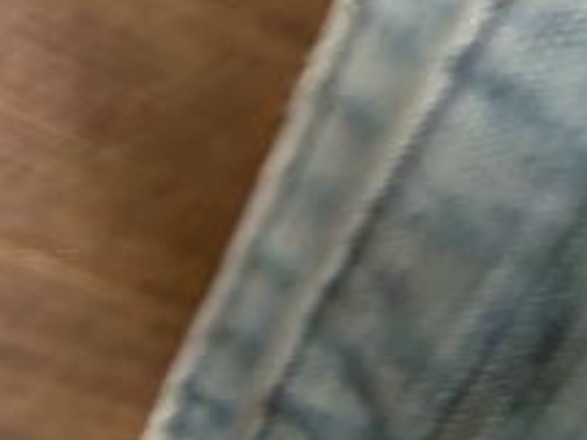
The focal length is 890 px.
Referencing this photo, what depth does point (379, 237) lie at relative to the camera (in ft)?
0.33

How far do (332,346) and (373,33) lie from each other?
0.04 metres

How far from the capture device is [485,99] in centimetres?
10.0

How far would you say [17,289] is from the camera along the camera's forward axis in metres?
0.10

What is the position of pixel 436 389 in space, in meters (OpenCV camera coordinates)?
(0.018, 0.021, 0.107)

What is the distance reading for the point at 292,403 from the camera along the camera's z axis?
103mm

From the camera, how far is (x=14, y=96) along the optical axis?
0.09 metres

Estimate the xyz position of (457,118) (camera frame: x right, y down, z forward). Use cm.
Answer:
(1.9, -1.1, 10.0)

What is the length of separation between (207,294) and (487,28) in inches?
1.68

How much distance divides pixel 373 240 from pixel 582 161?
2.7 cm

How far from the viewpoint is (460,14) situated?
0.320ft

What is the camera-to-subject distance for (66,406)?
0.331 feet

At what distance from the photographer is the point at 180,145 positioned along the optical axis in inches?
3.78

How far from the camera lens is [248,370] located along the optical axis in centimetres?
10.3

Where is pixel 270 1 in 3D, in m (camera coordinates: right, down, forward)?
(-0.002, -0.022, 0.094)
